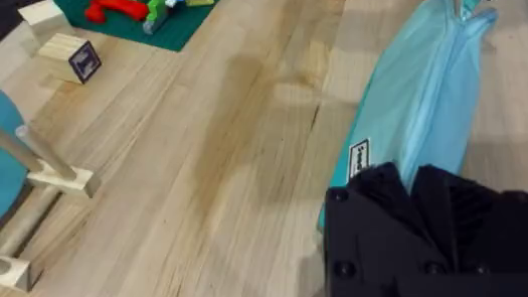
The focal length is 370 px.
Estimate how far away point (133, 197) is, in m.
0.271
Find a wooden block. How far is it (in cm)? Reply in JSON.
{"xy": [67, 55], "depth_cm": 31.0}
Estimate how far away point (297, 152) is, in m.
0.305
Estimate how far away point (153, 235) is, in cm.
25.6
